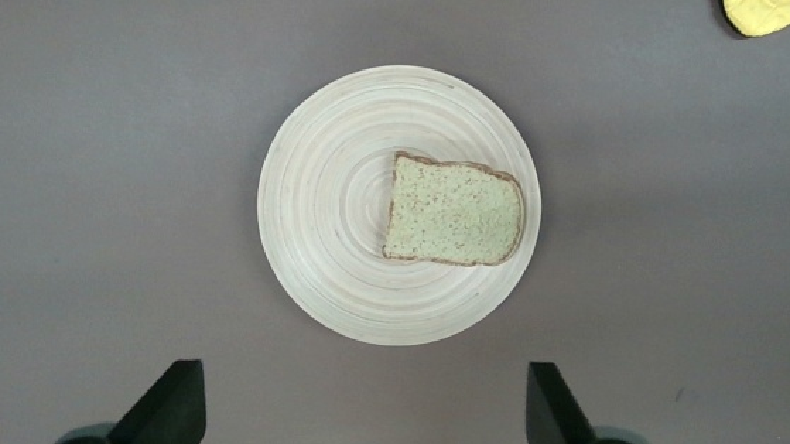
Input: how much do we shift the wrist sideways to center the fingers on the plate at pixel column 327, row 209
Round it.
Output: Left by 3 inches
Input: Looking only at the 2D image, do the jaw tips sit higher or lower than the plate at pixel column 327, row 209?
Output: Lower
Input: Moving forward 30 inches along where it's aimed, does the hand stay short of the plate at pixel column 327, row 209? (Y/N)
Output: N
